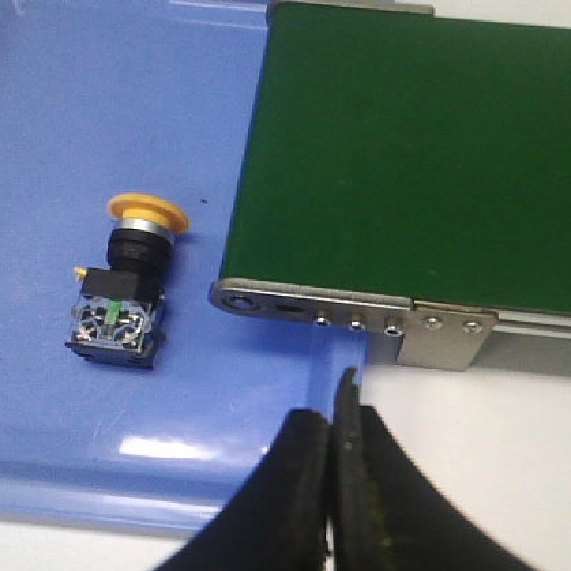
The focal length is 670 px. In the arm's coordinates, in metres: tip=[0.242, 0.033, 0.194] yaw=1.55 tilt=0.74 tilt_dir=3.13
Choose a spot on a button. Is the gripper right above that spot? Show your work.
Button: pixel (123, 280)
Going straight down, the gripper lands at: (317, 540)
Gap right in the image ≈ -0.089 m
Gap up in the image ≈ 0.105 m
Image right, in the arm's axes = (cos(yaw), sin(yaw)) = (cos(1.55), sin(1.55)) = (0.021, 1.000)
Image up, in the arm's axes = (-sin(yaw), cos(yaw)) = (-1.000, 0.021)
Move = gap right · image right + gap up · image up = -0.089 · (0.021, 1.000) + 0.105 · (-1.000, 0.021) = (-0.107, -0.087) m
Goal = tip + move = (0.242, 0.033) + (-0.107, -0.087) = (0.135, -0.054) m
Length of the move = √((-0.107)² + (-0.087)²) = 0.138 m
Lined up (within 0.02 m)? 0.138 ≥ 0.02, so no
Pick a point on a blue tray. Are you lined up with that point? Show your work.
Blue tray: pixel (4, 151)
Going straight down, the gripper lands at: (317, 540)
Gap right in the image ≈ -0.169 m
Gap up in the image ≈ 0.189 m
Image right, in the arm's axes = (cos(yaw), sin(yaw)) = (cos(1.55), sin(1.55)) = (0.021, 1.000)
Image up, in the arm's axes = (-sin(yaw), cos(yaw)) = (-1.000, 0.021)
Move = gap right · image right + gap up · image up = -0.169 · (0.021, 1.000) + 0.189 · (-1.000, 0.021) = (-0.193, -0.165) m
Goal = tip + move = (0.242, 0.033) + (-0.193, -0.165) = (0.049, -0.132) m
Length of the move = √((-0.193)² + (-0.165)²) = 0.254 m
Lined up (within 0.02 m)? 0.254 ≥ 0.02, so no
